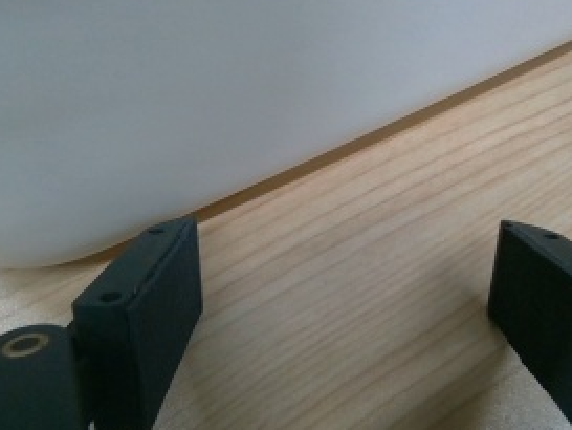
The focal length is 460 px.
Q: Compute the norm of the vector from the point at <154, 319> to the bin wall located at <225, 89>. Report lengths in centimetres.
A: The distance is about 4.3 cm.
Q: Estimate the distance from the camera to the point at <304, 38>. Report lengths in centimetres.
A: 8.4 cm or so.
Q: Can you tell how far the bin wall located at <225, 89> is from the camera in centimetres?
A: Depth: 8.4 cm.
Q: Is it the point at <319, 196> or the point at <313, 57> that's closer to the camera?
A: The closer one is the point at <313, 57>.
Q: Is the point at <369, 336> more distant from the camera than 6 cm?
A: yes
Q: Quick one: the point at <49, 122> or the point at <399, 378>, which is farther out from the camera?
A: The more distant is the point at <399, 378>.
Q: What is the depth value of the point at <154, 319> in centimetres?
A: Looks like 6.9 cm.
